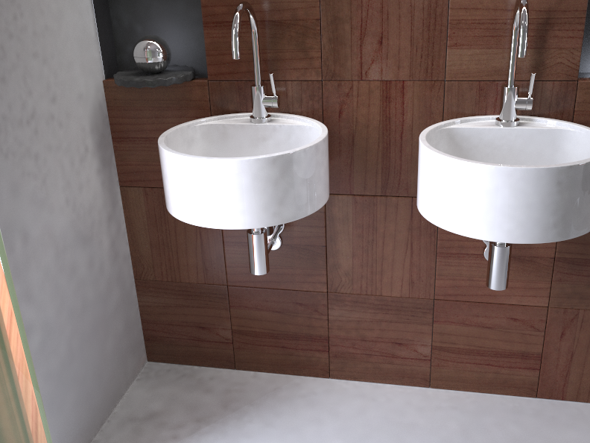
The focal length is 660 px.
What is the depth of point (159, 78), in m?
1.819
